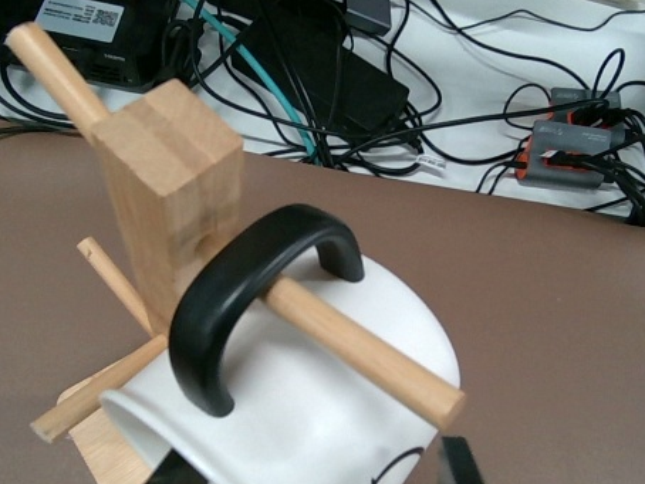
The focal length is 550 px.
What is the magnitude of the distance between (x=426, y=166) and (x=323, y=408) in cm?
48.2

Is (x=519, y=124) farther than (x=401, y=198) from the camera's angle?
Yes

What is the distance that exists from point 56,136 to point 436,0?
19.70 inches

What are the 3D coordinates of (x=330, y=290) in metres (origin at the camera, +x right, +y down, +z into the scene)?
(0.002, 0.014, 0.155)

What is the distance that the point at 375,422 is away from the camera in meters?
0.15

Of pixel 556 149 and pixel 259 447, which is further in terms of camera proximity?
pixel 556 149

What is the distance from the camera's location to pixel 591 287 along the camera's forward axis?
0.54 metres

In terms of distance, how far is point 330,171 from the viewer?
562mm

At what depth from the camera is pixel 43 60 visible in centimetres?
15.3

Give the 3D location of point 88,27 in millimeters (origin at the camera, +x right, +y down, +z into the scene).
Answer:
(-228, -210, 562)

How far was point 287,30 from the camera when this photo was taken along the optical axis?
603mm

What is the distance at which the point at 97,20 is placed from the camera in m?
0.57

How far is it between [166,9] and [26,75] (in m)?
0.15

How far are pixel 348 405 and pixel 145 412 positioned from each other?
0.05 m

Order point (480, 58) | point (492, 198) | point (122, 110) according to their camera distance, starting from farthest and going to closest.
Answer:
point (480, 58), point (492, 198), point (122, 110)

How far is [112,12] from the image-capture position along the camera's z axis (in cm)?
57.6

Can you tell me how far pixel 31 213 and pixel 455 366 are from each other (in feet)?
1.46

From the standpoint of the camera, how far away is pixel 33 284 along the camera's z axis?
46.3cm

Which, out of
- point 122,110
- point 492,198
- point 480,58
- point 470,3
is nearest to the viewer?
point 122,110

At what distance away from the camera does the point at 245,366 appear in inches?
5.73

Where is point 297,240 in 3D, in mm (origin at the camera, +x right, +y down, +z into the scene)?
(-5, 0, 123)

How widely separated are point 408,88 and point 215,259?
575mm

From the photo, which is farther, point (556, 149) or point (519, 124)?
point (519, 124)
